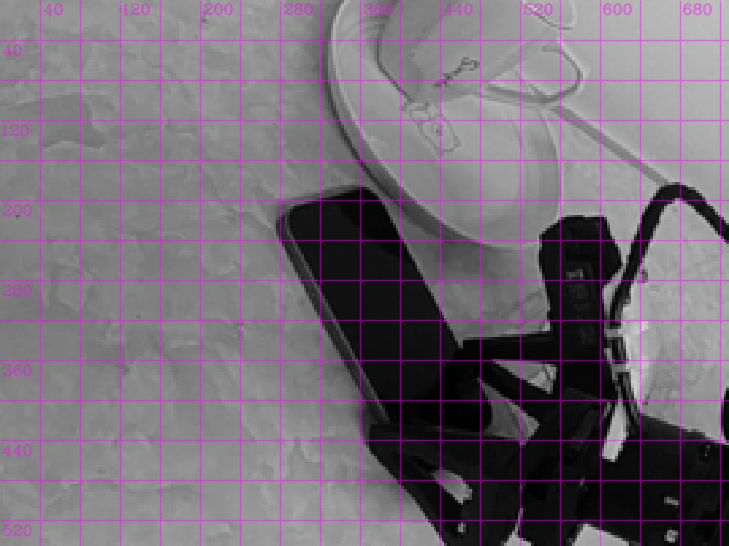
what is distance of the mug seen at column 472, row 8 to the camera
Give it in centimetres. 35.5 centimeters.
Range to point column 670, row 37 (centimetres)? 51.9 centimeters.
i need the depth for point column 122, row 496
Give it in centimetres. 23.6 centimeters.
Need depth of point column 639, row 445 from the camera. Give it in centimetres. 25.9 centimeters.
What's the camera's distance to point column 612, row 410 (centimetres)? 25.6 centimeters.
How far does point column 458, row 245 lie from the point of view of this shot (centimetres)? 41.3 centimeters.
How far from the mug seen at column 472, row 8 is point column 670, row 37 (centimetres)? 26.6 centimeters.
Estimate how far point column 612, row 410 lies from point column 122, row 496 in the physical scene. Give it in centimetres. 19.4 centimeters.
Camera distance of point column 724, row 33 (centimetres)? 50.9 centimeters.
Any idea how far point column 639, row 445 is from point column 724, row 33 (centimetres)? 42.6 centimeters.
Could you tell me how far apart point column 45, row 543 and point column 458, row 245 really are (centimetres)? 28.8 centimeters.
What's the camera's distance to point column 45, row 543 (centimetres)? 21.2 centimeters.
